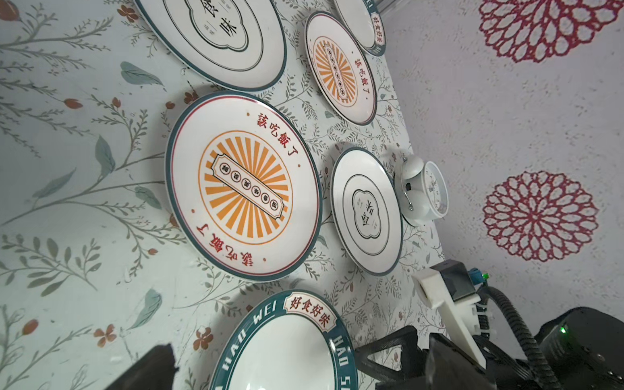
### Does the spot at 133,116 sit beyond the 40 centimetres mark from the camera? (Y/N)
N

### I wonder if the spot at 400,131 is further away from the camera than the spot at 330,97. (Y/N)
Y

### Estimate depth: the spot at 112,341. (Unit: cm)
17.3

### How far is the spot at 330,97 from the spot at 432,100 (cm)?
34.6

### Quick one: depth of the spot at 432,100 (cm)?
64.8

### Would the spot at 479,48 be more than 100 centimetres from the camera in this shot? (Y/N)
N

### Along the viewing direction, how far away is the spot at 370,221 (cm)?
42.7

